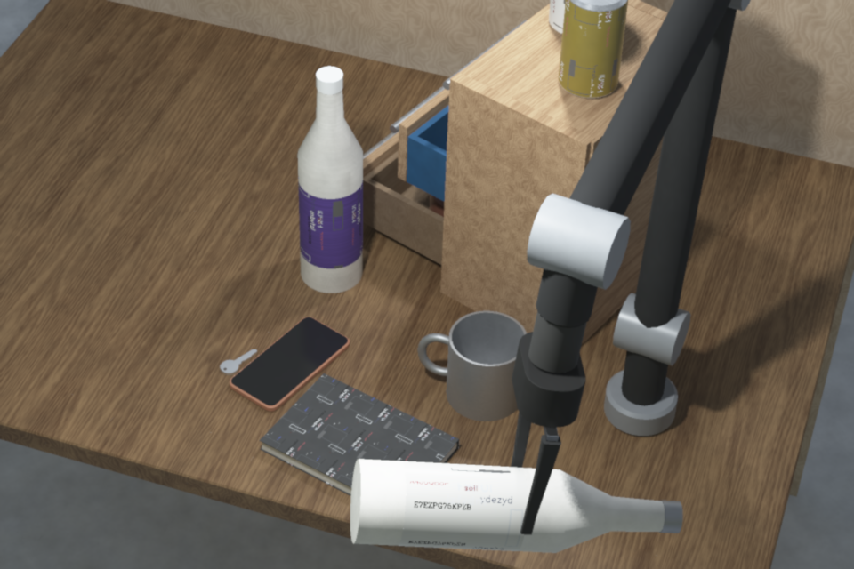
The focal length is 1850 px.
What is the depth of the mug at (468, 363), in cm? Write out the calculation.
Physical size: about 11.8 cm
Endpoints: (463, 415), (475, 312)
Size in pixels = sqrt((475 - 463)^2 + (415 - 312)^2) = 104 px
Distance = focal length * physical size / size in pixels = 1850 * 11.8 / 104 = 209.9 cm
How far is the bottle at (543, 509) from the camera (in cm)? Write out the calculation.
Physical size: about 30.5 cm
Endpoints: (350, 501), (682, 516)
Size in pixels = sqrt((682 - 350)^2 + (516 - 501)^2) = 332 px
Distance = focal length * physical size / size in pixels = 1850 * 30.5 / 332 = 170.0 cm
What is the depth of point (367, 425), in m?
2.07
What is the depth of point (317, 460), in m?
2.03
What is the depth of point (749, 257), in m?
2.31
